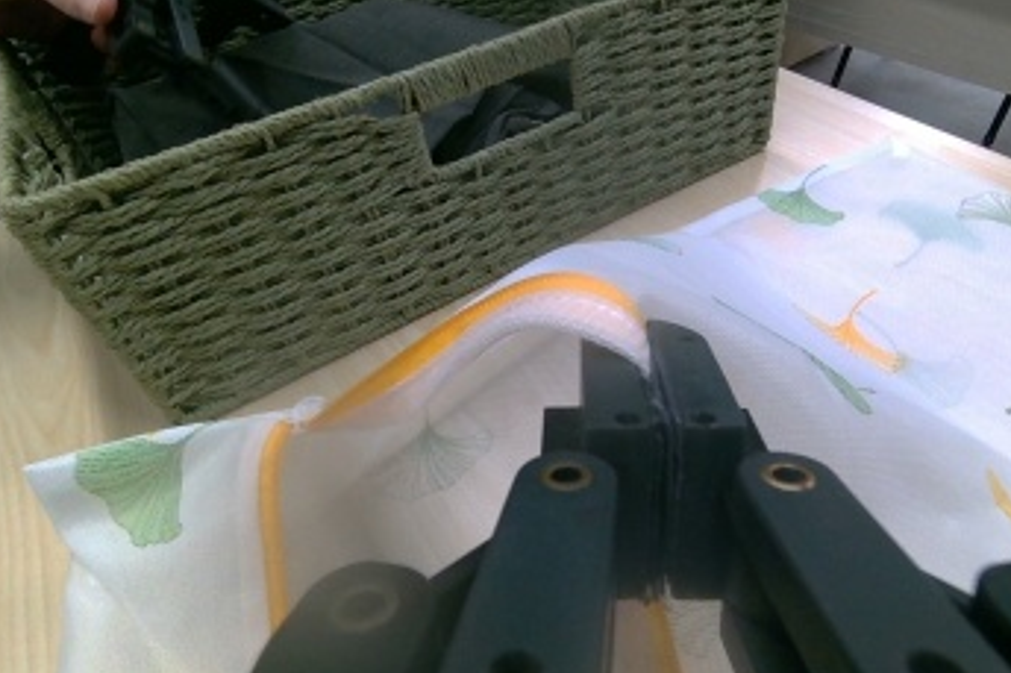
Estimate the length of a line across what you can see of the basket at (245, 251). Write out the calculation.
True size: about 36.6 cm
Opposite edges: (28, 247), (773, 91)
Apparent size = sqrt((773 - 28)^2 + (247 - 91)^2) = 761 px
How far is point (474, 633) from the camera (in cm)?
5.0
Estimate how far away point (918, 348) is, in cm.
28.8
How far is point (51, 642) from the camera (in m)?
0.221
